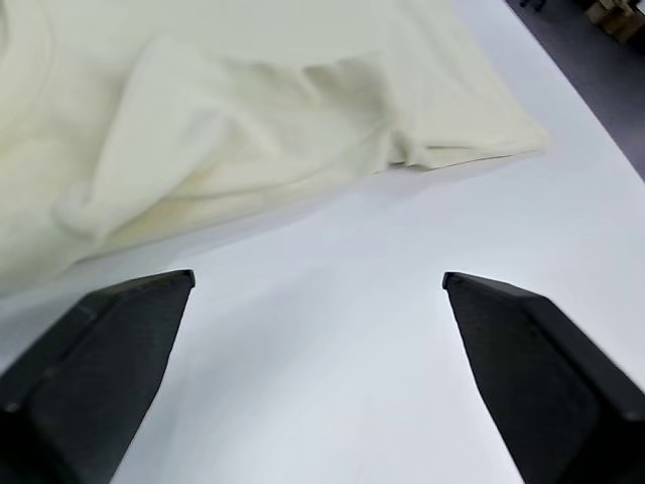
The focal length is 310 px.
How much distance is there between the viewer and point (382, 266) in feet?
0.619

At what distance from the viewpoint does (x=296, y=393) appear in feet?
0.469

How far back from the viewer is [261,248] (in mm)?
163

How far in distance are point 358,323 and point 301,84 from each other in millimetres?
170

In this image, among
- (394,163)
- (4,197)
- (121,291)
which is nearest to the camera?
(121,291)

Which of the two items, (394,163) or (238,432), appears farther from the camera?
(394,163)

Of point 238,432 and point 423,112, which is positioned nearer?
point 238,432

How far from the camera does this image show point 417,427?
157mm

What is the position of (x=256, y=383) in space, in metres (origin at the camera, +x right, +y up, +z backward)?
(-0.030, -0.056, -0.138)

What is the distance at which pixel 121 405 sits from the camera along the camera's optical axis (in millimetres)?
67

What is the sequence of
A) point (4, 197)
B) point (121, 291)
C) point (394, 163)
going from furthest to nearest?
point (394, 163) > point (4, 197) > point (121, 291)

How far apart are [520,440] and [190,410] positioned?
0.116 metres

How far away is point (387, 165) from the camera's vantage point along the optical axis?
0.223 m

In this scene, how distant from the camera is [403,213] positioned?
212 millimetres

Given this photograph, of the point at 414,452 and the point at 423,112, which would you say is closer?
the point at 414,452

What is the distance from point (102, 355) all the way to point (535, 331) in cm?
8.7

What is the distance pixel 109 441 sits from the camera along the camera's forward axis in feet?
0.209

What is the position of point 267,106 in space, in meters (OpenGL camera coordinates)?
(-0.036, 0.100, -0.200)

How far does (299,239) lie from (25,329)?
4.78 inches

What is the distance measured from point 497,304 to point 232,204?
0.136 meters

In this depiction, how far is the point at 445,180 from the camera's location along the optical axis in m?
0.241

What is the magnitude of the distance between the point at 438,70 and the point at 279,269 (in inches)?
10.62

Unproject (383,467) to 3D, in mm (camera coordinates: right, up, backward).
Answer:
(29, -97, -143)
